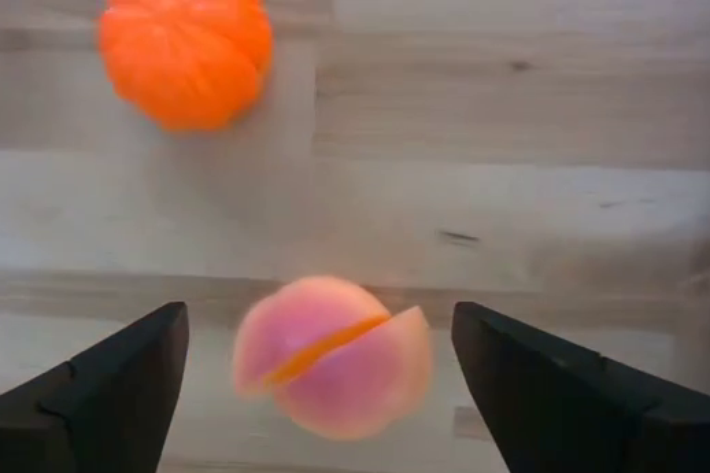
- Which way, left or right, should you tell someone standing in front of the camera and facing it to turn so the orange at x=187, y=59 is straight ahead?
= right
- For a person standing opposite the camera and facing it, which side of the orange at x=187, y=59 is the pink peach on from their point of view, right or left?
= left
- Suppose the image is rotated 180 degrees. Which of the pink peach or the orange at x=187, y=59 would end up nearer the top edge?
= the pink peach
